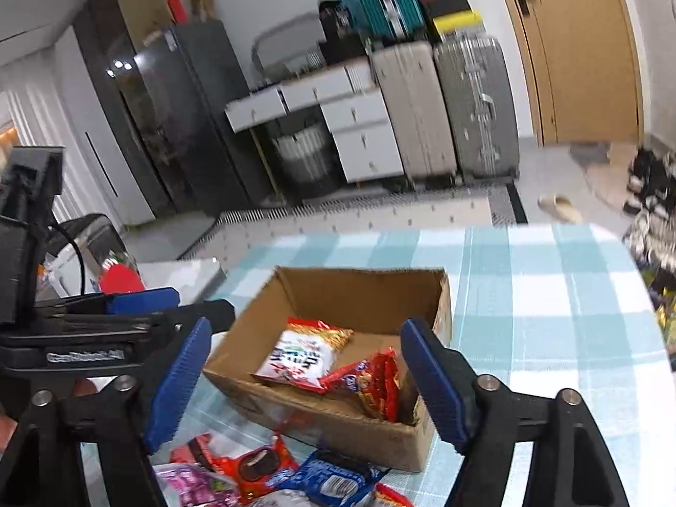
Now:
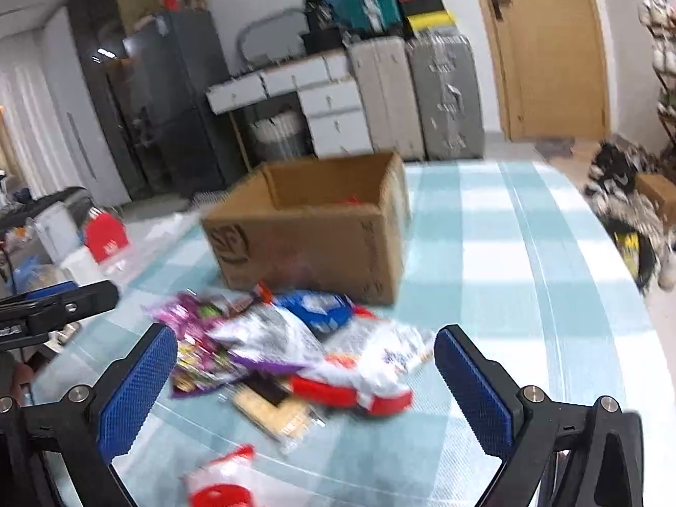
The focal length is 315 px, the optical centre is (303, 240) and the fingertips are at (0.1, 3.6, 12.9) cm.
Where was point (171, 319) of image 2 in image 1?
[182, 483]
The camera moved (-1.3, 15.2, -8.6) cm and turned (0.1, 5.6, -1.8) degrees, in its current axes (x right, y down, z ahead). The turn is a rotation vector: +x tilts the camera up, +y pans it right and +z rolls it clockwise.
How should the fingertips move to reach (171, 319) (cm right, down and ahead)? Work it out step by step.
Same point in image 1: (182, 483)
Lens distortion: too large to triangulate
Depth ≈ 28.5 cm
Right of the camera ≈ -13.1 cm
Down from the camera ≈ 7.9 cm
From the fingertips = (right, down, depth) − fingertips = (-13.1, 7.9, 28.5) − (0.1, 3.6, 12.9) = (-13.2, 4.3, 15.6) cm
Between the fingers? no
